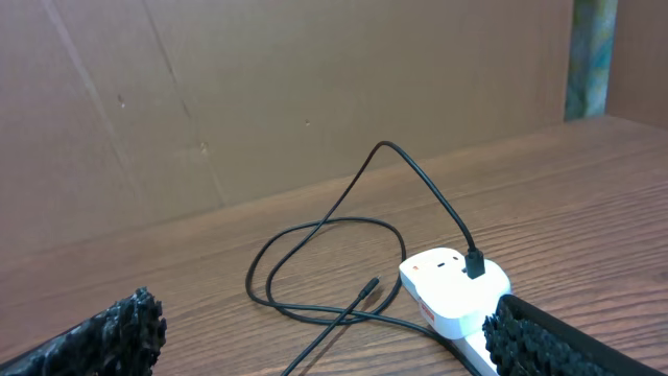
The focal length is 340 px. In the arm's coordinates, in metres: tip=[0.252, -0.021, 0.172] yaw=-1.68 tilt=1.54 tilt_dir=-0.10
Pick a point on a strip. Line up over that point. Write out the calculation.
Strip: pixel (450, 292)
Where the gripper would land: below the image
Offset right in the image: about 0.062 m
Offset up in the image: about 0.129 m
Image right, in the arm's axes = (cos(yaw), sin(yaw)) = (cos(-1.68), sin(-1.68)) = (-0.109, -0.994)
Image up, in the arm's axes = (-sin(yaw), cos(yaw)) = (0.994, -0.109)
Move = offset right * image right + offset up * image up = 0.062 * (-0.109, -0.994) + 0.129 * (0.994, -0.109) = (0.121, -0.076) m
New position = tip + move = (0.252, -0.021) + (0.121, -0.076) = (0.373, -0.097) m
Distance to move = sqrt(0.121^2 + (-0.076)^2) = 0.143 m
Lined up already (within 0.02 m)? 0.143 >= 0.02, so no
